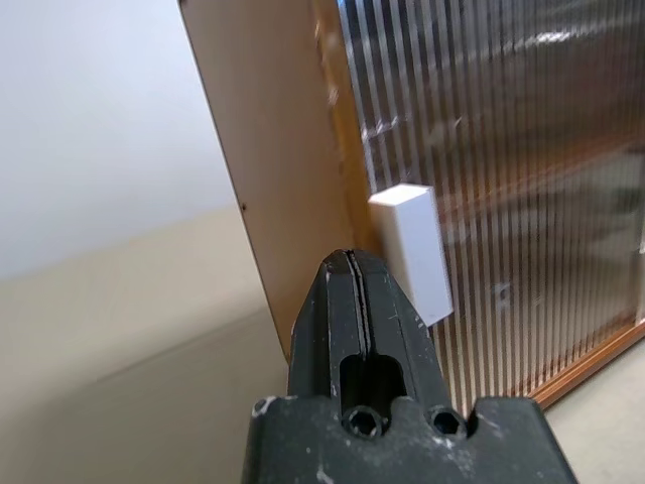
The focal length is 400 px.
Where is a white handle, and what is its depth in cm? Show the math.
Position in the image: (412, 247)
Opposite edges: (397, 184), (434, 323)
Size in pixels = sqrt((434 - 397)^2 + (323 - 184)^2) = 144 px
Physical size: about 5.4 cm
Depth = focal length * physical size / size in pixels = 400 * 5.4 / 144 = 15.0 cm
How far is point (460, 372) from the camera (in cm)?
20.2
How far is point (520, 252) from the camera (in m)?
0.200
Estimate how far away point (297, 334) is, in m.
0.073
